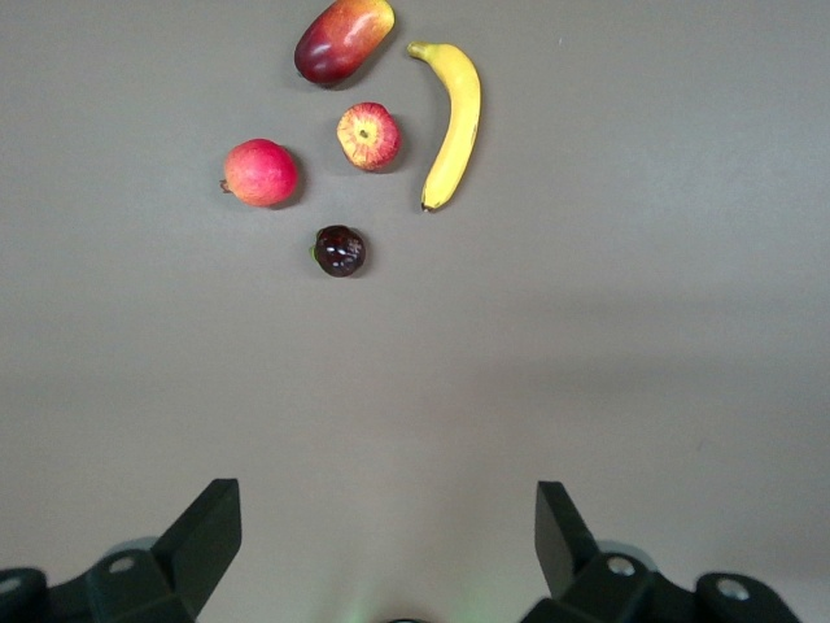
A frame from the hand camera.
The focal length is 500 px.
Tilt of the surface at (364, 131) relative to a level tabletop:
3°
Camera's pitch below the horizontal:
81°
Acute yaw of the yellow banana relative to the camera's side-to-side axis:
85°
